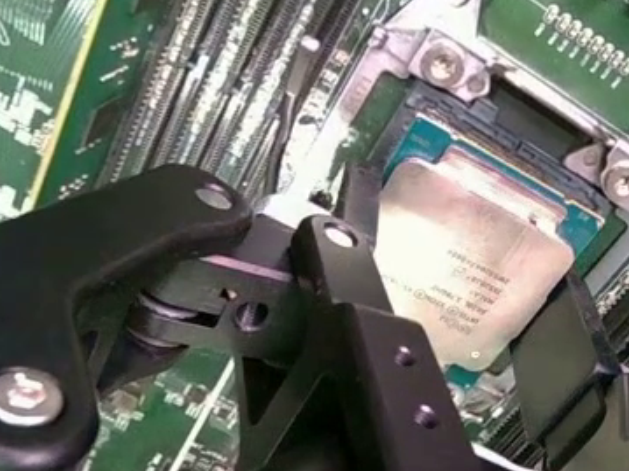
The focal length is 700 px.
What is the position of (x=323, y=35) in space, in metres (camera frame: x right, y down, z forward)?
(0.002, -0.041, 0.148)

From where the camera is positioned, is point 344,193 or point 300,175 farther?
point 300,175

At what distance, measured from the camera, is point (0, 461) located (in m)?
0.06

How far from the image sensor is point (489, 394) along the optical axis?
178 mm

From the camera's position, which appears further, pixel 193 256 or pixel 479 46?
pixel 479 46

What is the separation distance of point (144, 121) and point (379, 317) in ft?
0.30

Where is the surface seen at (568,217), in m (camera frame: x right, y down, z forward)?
(0.055, -0.004, 0.146)

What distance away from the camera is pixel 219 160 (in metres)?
0.16

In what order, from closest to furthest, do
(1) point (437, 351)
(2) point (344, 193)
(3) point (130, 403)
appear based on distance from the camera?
(2) point (344, 193), (1) point (437, 351), (3) point (130, 403)

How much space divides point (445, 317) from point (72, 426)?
102 millimetres

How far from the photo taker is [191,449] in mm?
210

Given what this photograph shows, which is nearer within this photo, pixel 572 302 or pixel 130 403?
pixel 572 302

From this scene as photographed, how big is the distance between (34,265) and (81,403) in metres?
0.02

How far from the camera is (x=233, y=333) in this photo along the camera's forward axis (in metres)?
0.11

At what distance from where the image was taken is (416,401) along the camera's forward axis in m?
0.08

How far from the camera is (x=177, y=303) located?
10.7 centimetres

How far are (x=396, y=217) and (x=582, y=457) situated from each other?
0.200 feet

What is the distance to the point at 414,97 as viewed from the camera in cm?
14.8

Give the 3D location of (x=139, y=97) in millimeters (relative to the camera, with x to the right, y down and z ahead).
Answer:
(-37, -30, 160)

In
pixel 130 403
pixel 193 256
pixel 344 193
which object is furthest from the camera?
pixel 130 403

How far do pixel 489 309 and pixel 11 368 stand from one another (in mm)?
107

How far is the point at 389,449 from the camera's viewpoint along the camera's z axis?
7.1 cm
